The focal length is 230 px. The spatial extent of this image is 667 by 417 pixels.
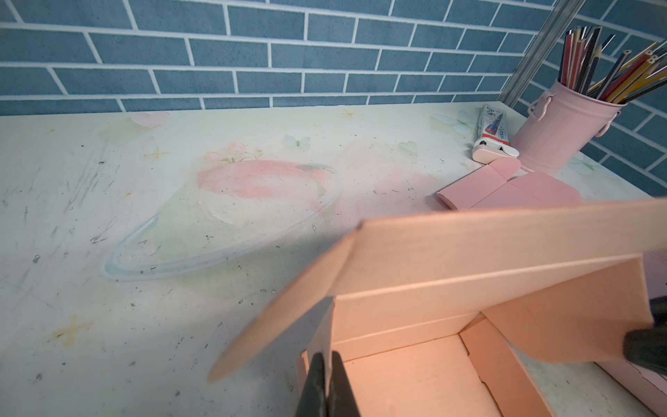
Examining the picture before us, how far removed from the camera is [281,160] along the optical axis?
0.35 m

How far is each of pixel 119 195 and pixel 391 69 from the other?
1.746 ft

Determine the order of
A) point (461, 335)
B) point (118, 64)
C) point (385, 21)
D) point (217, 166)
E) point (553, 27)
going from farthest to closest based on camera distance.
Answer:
point (553, 27) > point (385, 21) > point (118, 64) > point (217, 166) > point (461, 335)

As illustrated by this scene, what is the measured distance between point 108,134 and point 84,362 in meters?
0.30

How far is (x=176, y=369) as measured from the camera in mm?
176

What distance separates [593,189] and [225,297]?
23.93 inches

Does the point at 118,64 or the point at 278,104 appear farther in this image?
the point at 278,104

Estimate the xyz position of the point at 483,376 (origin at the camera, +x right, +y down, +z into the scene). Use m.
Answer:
(0.132, 0.115, 0.194)

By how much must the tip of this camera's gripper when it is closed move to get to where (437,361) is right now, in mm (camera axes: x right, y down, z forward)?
(98, 56, 107)

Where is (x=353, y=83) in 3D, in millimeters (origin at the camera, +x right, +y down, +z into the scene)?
(62, -289, 500)

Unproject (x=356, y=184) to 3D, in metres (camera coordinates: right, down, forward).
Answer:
(0.046, -0.058, 0.336)

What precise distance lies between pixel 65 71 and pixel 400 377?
57.6 cm

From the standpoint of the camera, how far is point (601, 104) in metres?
0.33

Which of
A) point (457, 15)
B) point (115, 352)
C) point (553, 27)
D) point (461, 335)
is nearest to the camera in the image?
point (115, 352)

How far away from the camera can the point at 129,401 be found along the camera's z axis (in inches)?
6.35

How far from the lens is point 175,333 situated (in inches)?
7.50

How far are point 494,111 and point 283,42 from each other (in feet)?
1.59

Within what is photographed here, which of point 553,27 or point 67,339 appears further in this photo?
point 553,27

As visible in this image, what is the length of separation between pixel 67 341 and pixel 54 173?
0.22 m

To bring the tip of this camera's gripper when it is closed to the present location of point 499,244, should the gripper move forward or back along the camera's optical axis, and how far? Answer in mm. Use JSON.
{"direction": "back", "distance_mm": 31}

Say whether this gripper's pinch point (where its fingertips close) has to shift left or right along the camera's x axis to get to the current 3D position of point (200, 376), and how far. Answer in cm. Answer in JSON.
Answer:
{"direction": "left", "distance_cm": 9.2}

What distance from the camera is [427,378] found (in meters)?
0.19

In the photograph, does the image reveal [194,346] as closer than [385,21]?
Yes

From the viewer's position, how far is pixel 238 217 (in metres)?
0.27

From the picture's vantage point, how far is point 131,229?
245mm

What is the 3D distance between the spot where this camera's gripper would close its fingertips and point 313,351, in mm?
11

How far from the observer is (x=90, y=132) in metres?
0.33
